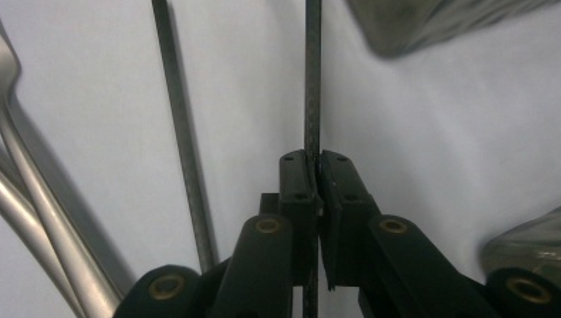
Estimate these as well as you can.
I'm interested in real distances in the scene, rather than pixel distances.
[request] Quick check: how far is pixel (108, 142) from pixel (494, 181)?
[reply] 160 millimetres
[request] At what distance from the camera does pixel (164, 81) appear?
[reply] 127 millimetres
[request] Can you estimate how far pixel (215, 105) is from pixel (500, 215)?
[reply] 128 millimetres
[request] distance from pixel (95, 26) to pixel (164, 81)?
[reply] 38 millimetres
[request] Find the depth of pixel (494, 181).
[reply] 132 millimetres
